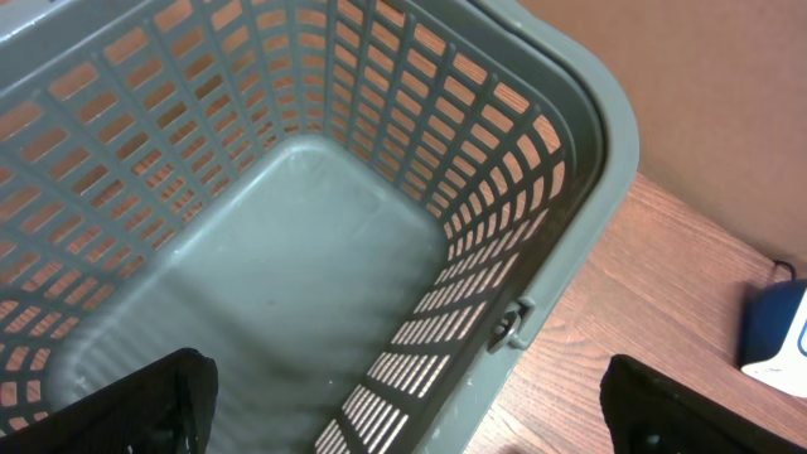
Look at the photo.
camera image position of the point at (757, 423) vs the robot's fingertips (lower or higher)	Lower.
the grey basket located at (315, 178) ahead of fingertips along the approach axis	38 cm.
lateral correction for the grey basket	Left.
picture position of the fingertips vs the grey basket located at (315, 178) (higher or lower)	Lower.
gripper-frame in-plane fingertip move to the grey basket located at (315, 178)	Left: 10 cm and down: 8 cm.
